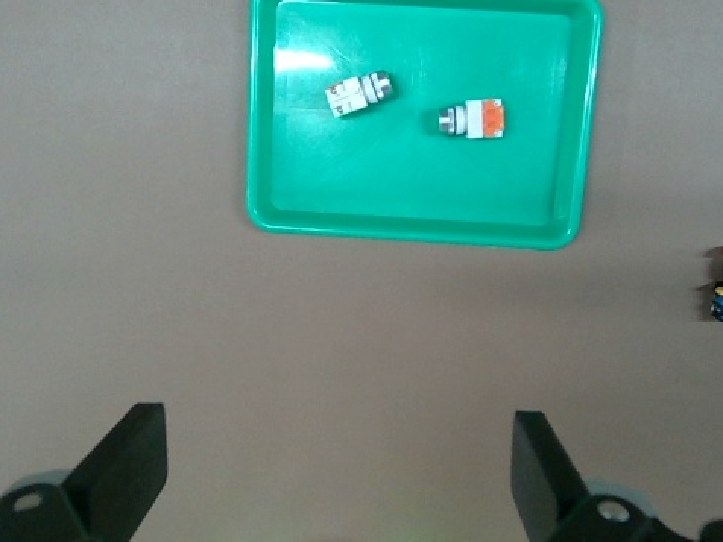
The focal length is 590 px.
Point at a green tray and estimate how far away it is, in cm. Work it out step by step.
Position in the image: (374, 173)
Endpoints: (250, 101), (589, 120)
Size in the image = sqrt((589 - 250)**2 + (120 - 101)**2) = 340 px
Physical size ~ 33.4 cm
Distance from the camera = focal length * physical size / size in the image = 590 * 33.4 / 340 = 58.0 cm
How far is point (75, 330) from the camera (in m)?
0.651
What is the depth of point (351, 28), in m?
0.584
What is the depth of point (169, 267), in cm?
63.5
